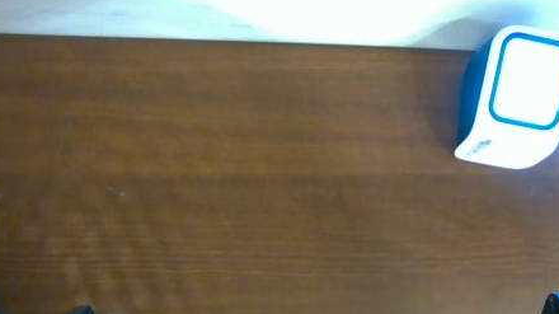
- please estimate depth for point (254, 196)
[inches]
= 16.5
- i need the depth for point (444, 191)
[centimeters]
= 42.8
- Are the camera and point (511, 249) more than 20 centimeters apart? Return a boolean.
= True
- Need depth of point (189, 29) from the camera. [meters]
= 0.452
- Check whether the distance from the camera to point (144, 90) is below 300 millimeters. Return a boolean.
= False
